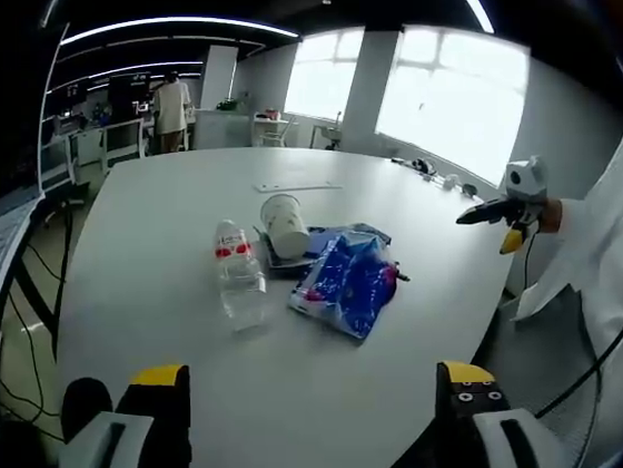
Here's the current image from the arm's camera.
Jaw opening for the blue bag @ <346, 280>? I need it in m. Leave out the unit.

0.116

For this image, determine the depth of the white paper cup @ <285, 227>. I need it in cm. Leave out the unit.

31.5

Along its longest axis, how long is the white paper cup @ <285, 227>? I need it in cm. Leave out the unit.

10.7

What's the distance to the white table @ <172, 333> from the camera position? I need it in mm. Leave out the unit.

216

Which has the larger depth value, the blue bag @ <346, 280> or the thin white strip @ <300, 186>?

thin white strip

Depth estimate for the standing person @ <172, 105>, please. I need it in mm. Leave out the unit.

1780

